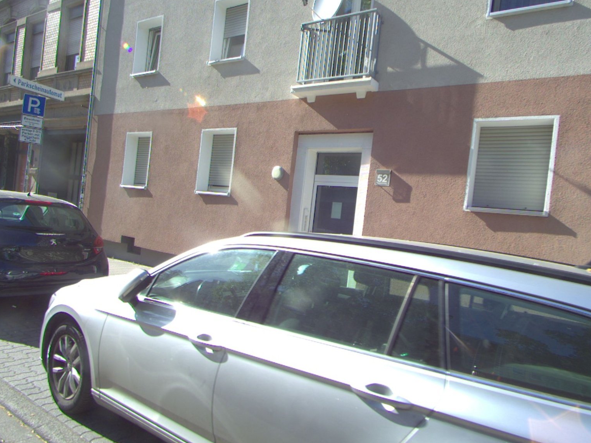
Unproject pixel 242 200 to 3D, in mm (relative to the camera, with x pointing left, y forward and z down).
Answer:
(1076, 8071, -423)

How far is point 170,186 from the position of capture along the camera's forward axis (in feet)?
30.9

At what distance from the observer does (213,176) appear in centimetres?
904

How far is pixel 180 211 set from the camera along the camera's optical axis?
9147 mm

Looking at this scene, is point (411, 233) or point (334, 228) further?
point (334, 228)

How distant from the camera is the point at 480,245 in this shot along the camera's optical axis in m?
5.34

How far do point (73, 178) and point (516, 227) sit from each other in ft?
45.7

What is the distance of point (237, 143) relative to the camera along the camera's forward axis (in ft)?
26.9

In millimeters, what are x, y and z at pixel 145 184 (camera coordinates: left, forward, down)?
(3775, 10107, -899)

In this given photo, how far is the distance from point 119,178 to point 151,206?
1573 millimetres

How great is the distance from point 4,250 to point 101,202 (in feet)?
21.8

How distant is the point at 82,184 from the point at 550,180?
13644mm

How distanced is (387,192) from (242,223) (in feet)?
10.6

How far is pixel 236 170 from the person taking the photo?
8.20m

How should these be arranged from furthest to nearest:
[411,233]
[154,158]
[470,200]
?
[154,158], [411,233], [470,200]

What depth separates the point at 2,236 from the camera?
15.7 ft

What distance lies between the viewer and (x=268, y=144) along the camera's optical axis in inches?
305

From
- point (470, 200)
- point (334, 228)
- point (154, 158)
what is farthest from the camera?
point (154, 158)

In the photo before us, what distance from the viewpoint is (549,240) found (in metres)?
4.85

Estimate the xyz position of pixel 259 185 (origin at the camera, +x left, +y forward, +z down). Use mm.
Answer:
(720, 7840, -691)

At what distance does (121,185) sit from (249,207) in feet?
14.8

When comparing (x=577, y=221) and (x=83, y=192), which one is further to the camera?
(x=83, y=192)

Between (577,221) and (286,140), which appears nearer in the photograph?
(577,221)
